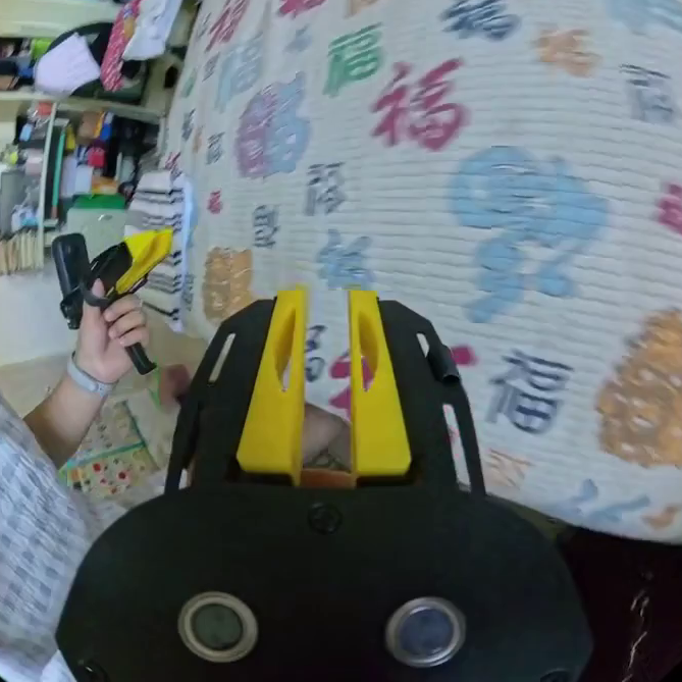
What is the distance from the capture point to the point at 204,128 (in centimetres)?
34.8

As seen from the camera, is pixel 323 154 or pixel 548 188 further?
pixel 323 154

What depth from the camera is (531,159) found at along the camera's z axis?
0.141 meters

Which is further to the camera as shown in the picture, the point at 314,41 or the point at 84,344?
the point at 84,344

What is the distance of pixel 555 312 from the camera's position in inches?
6.24

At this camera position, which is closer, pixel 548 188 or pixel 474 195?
pixel 548 188

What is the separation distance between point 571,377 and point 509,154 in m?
0.156

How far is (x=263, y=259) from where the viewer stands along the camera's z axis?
0.312 m

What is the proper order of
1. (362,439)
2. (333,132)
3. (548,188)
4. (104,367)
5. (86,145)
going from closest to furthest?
(362,439) < (548,188) < (333,132) < (104,367) < (86,145)

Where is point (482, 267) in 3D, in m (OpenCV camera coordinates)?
(0.099, -0.048, 0.181)

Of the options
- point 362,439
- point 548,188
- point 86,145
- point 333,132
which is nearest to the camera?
point 362,439

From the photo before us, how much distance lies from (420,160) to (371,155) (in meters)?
0.045

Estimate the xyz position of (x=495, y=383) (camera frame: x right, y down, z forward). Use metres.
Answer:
(0.112, 0.034, 0.193)

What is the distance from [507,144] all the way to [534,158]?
2.2 cm

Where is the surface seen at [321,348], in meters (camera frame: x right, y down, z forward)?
(-0.019, 0.007, 0.287)

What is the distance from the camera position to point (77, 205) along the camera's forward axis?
3.669ft

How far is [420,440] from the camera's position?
68 mm

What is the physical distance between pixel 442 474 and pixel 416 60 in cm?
27.6

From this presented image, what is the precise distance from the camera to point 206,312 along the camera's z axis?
1.373ft

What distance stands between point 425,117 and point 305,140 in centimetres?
12.9

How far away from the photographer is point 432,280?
205 millimetres

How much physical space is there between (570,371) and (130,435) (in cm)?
166.3

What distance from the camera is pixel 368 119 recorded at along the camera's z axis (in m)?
0.198
